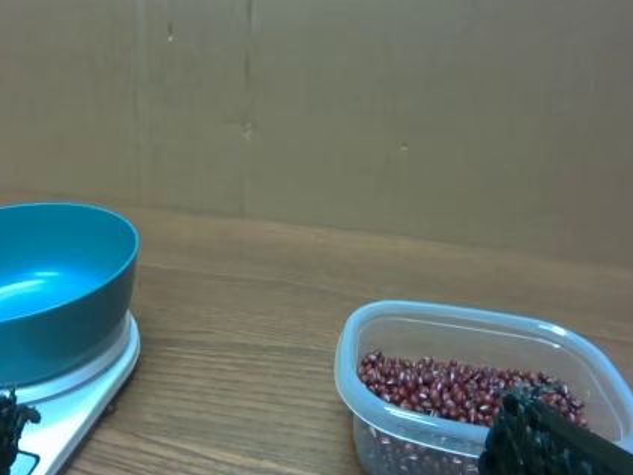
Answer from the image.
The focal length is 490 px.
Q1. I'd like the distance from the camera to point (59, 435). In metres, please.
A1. 0.275 metres or so.

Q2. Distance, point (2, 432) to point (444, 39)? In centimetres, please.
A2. Close to 55.9 centimetres.

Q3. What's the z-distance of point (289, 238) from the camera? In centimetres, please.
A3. Approximately 60.3 centimetres.

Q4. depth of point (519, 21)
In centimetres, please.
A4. I'd estimate 53.0 centimetres.

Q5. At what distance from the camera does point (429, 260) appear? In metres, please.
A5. The depth is 0.580 metres.

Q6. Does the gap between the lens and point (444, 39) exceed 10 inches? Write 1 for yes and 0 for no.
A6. 1

